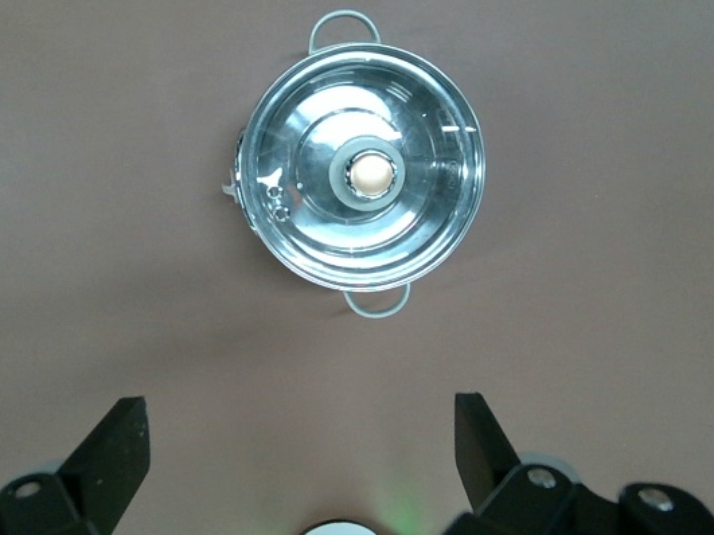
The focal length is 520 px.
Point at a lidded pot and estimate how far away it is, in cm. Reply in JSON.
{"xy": [363, 186], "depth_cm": 45.8}
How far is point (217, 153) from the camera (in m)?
0.622
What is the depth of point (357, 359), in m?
0.666
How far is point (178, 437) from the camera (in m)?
0.660
